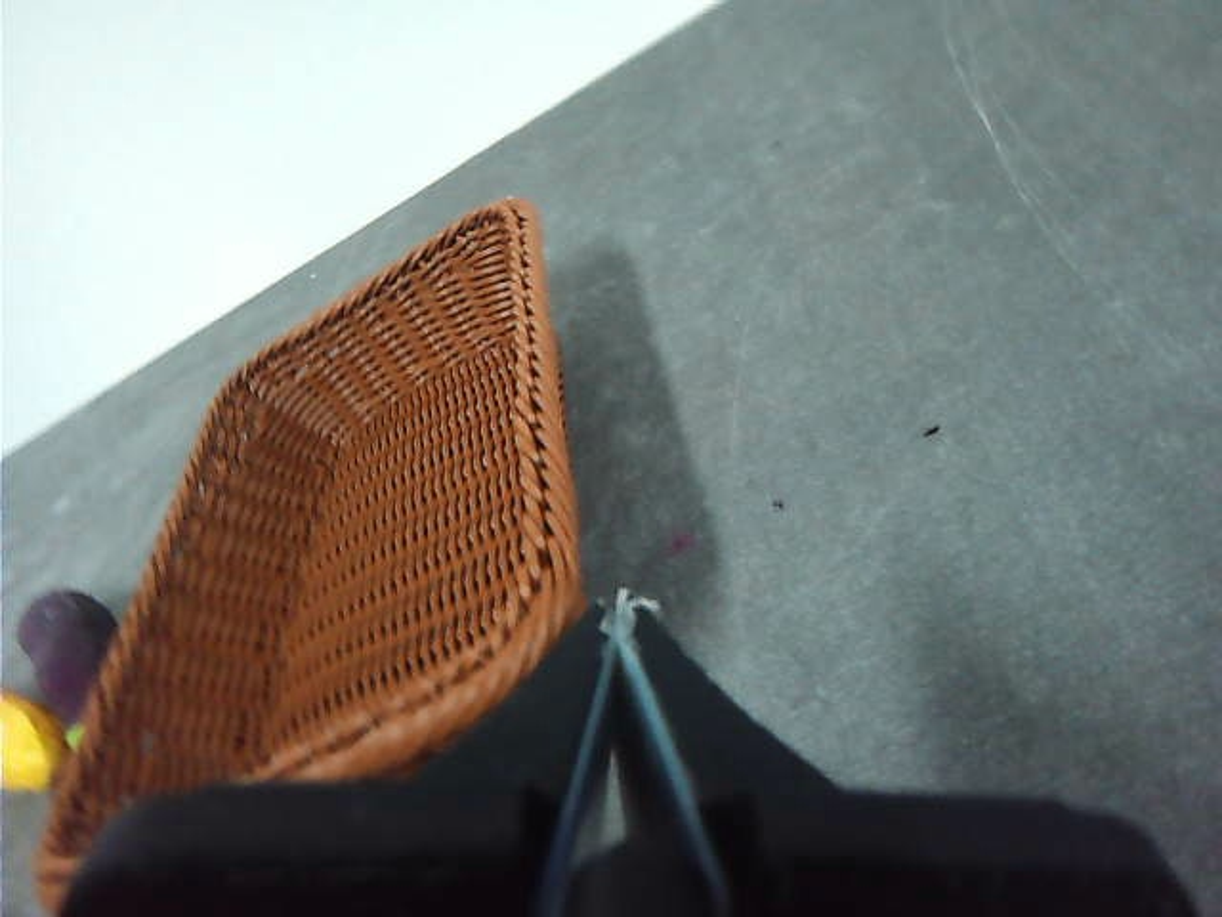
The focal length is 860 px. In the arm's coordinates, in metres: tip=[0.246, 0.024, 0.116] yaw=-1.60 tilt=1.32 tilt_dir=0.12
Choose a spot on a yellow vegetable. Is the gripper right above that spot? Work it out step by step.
Yellow vegetable: at (31, 734)
Spot straight below the gripper: (859, 905)
Error right in the picture ≈ -0.342 m
Error up in the picture ≈ 0.136 m
Picture right, in the arm's axes = (cos(yaw), sin(yaw)) = (cos(-1.60), sin(-1.60)) = (-0.029, -1.000)
Picture up, in the arm's axes = (-sin(yaw), cos(yaw)) = (1.000, -0.029)
Move = error right · picture right + error up · picture up = -0.342 · (-0.029, -1.000) + 0.136 · (1.000, -0.029) = (0.146, 0.338) m
Target = tip + move = (0.246, 0.024) + (0.146, 0.338) = (0.392, 0.362) m
Distance to move = √(0.146² + 0.338²) = 0.368 m
Lined up (within 0.02 m)? 0.368 ≥ 0.02, so no
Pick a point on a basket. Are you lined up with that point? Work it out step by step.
Basket: at (363, 574)
Spot straight below the gripper: (859, 905)
Error right in the picture ≈ -0.171 m
Error up in the picture ≈ 0.164 m
Picture right, in the arm's axes = (cos(yaw), sin(yaw)) = (cos(-1.60), sin(-1.60)) = (-0.029, -1.000)
Picture up, in the arm's axes = (-sin(yaw), cos(yaw)) = (1.000, -0.029)
Move = error right · picture right + error up · picture up = -0.171 · (-0.029, -1.000) + 0.164 · (1.000, -0.029) = (0.169, 0.166) m
Target = tip + move = (0.246, 0.024) + (0.169, 0.166) = (0.415, 0.190) m
Distance to move = √(0.169² + 0.166²) = 0.237 m
Lined up (within 0.02 m)? 0.237 ≥ 0.02, so no
